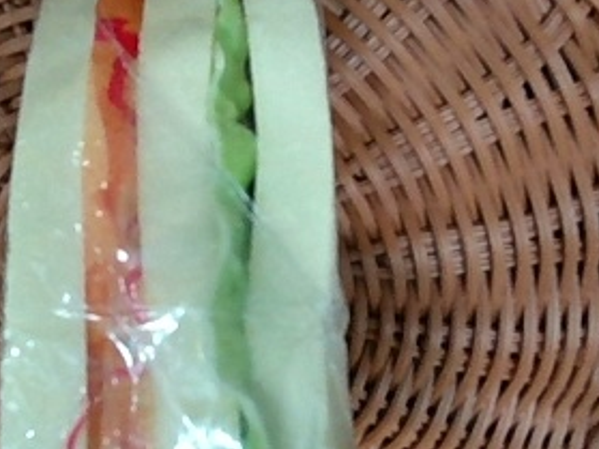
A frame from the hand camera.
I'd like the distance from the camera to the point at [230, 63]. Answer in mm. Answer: That's 133 mm.
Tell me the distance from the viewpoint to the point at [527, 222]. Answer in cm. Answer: Looks like 17.2 cm.
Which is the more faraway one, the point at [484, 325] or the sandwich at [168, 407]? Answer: Farther: the point at [484, 325]
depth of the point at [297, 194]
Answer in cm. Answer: Its depth is about 12.8 cm.
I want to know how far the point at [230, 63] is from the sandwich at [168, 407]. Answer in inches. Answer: It's about 2.2 in.
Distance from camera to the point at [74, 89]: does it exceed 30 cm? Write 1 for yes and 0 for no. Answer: 0
